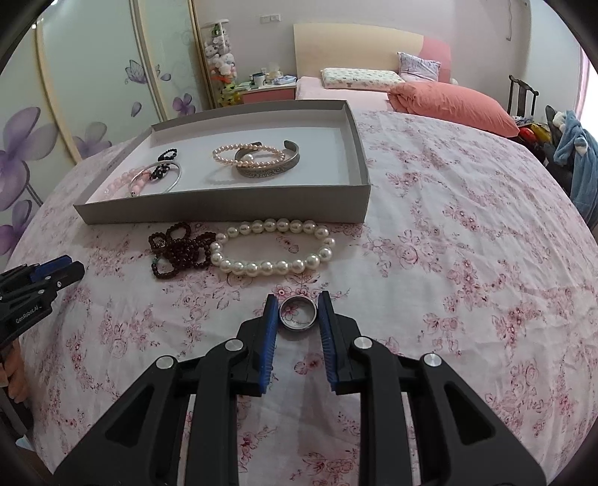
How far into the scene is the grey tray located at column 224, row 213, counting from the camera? 16.6 centimeters
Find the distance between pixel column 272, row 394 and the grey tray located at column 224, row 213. 12.7 centimeters
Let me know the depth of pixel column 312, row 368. 10.6 centimeters
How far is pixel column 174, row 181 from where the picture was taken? 22.7 centimeters
